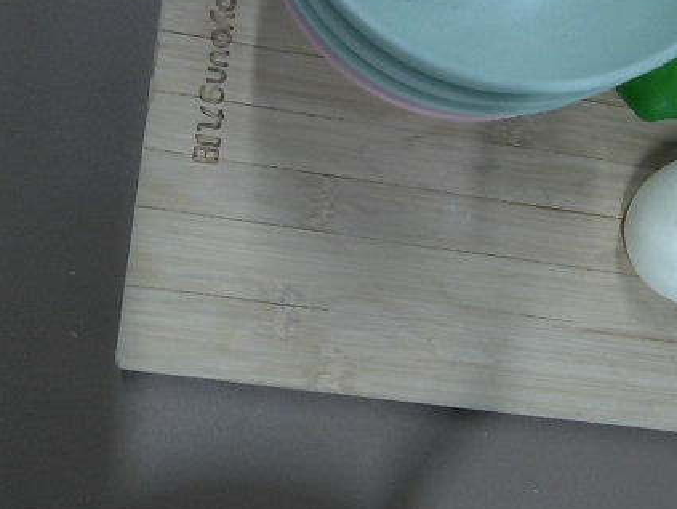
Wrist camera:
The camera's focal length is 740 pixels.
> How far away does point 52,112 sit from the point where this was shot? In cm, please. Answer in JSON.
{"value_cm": 29.1}
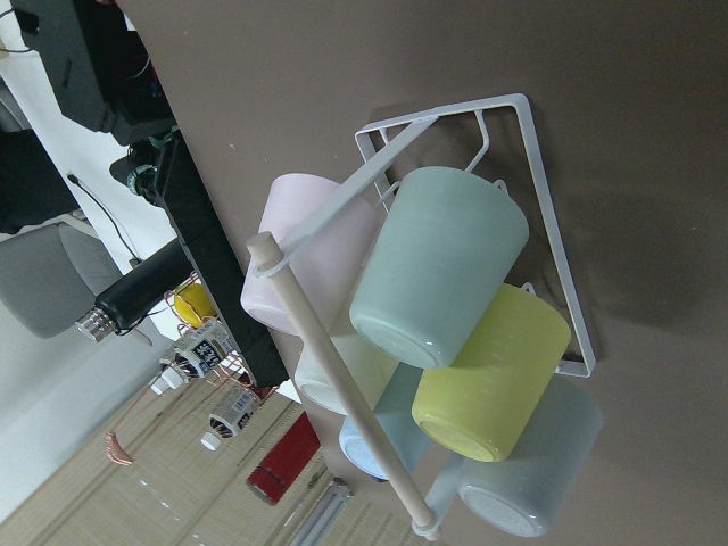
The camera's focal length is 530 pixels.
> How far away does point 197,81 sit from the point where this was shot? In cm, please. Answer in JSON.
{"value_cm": 48.5}
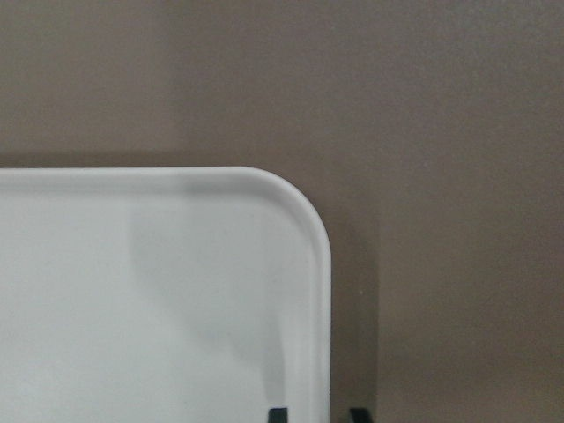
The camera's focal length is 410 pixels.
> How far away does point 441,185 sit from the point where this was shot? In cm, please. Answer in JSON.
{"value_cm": 14.8}
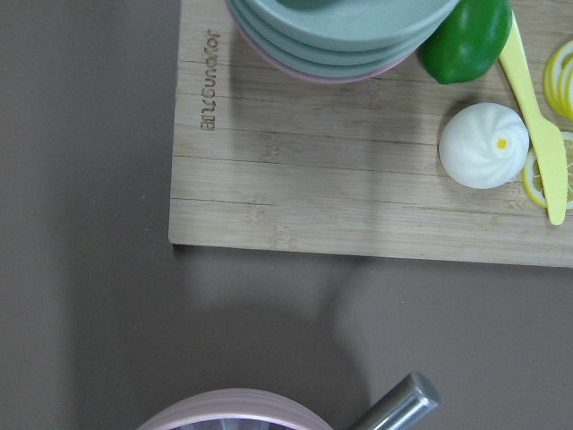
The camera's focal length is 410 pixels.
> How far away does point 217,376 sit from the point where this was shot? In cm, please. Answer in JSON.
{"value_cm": 33.0}
